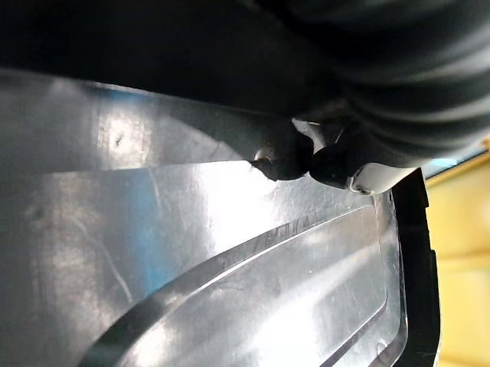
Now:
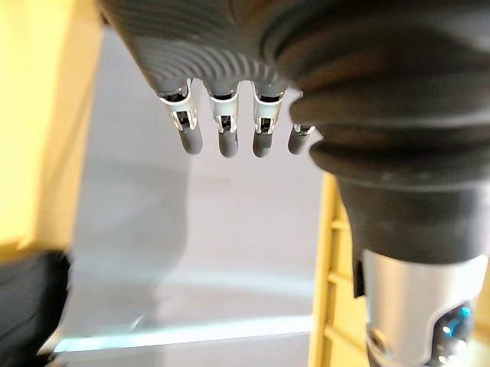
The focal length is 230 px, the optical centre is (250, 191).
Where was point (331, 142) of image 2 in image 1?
on the gripper
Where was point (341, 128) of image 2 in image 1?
on the gripper
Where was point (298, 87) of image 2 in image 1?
on the gripper
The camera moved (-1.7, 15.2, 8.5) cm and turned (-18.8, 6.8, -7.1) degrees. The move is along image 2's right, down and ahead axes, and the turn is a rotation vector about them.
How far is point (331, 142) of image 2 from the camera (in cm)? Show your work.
In image 1: it moves with the camera, so can't triangulate
Depth ≈ 6.7 cm
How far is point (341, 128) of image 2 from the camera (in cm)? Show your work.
In image 1: it moves with the camera, so can't triangulate
Depth ≈ 6.1 cm
